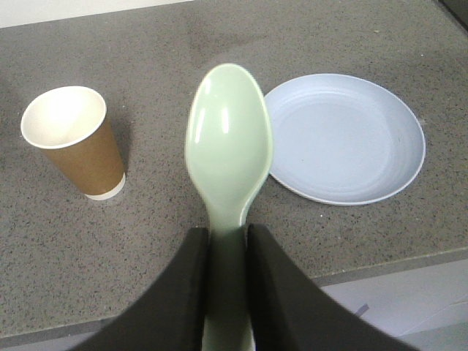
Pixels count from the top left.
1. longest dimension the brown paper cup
13.7cm
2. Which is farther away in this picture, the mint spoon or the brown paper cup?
the brown paper cup
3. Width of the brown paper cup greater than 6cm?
yes
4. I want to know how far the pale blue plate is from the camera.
49.5cm
